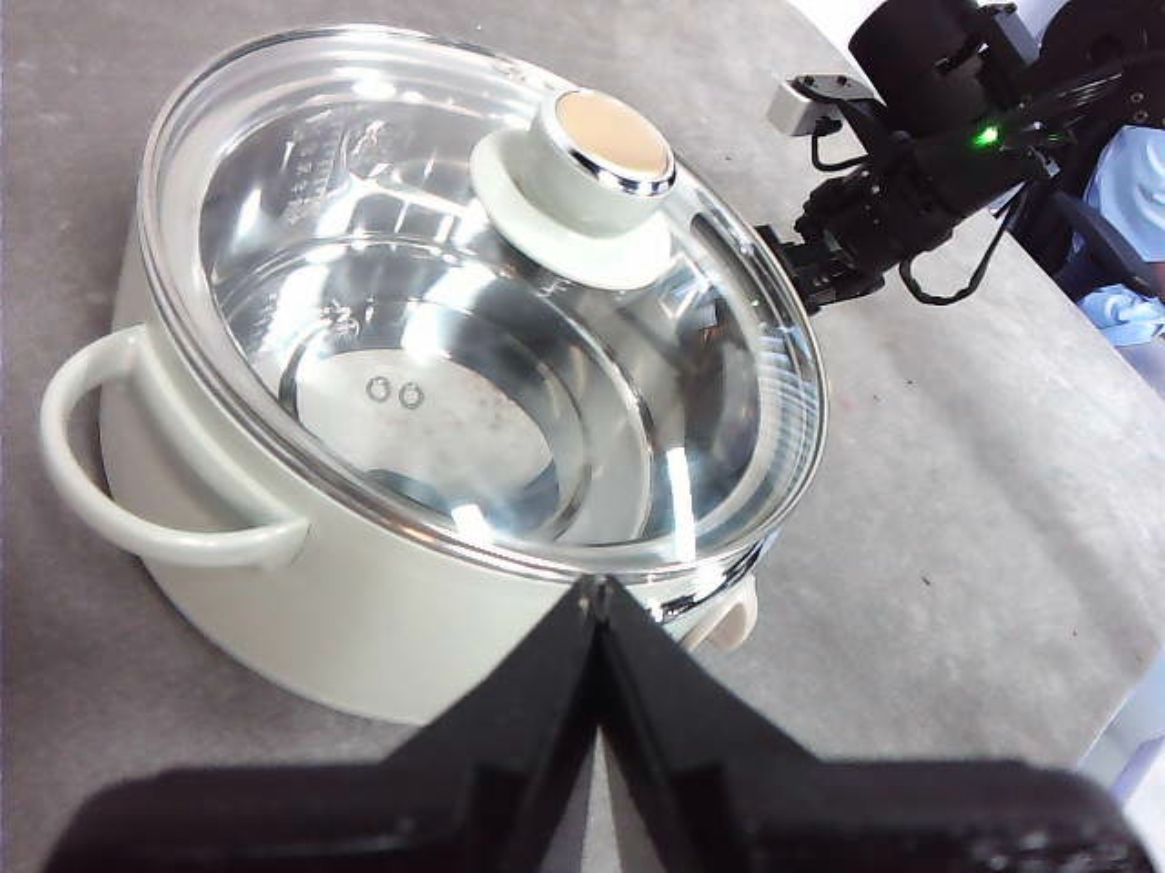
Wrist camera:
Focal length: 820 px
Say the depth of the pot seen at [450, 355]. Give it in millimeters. 410
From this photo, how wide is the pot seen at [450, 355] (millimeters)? 207
